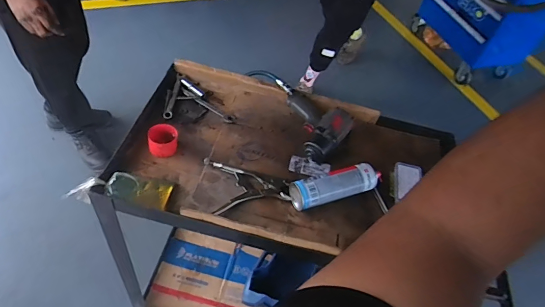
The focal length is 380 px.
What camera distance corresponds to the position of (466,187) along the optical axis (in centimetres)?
26.8

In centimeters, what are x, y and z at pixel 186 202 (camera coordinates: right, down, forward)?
(-18.5, 10.6, 82.1)

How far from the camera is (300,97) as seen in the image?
1.031 metres

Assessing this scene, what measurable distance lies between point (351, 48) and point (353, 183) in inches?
76.85

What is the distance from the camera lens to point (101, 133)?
1.874 metres

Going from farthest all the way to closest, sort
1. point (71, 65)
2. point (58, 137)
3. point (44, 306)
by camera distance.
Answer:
point (58, 137), point (71, 65), point (44, 306)

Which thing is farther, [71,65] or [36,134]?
[36,134]

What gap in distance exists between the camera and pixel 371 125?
3.473 feet

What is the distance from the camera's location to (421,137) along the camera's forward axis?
1054 mm

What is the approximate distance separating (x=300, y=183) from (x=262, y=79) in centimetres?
37.2

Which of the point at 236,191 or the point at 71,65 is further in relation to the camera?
the point at 71,65

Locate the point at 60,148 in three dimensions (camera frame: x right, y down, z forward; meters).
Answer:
(-1.021, -0.023, 1.840)

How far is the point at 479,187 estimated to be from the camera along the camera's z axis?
26.6cm

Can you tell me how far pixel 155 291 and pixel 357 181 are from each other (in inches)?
37.51

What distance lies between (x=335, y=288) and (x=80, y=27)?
1659 mm

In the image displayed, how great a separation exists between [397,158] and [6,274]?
1547mm

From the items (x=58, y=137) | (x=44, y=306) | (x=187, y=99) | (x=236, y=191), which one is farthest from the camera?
(x=58, y=137)

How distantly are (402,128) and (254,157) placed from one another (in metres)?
0.425

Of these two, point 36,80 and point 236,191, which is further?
point 36,80

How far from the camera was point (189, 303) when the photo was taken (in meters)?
1.410

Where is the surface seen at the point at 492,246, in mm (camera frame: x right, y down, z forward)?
(152, 64, 264)

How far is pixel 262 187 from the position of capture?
87.4cm

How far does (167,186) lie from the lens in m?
0.838
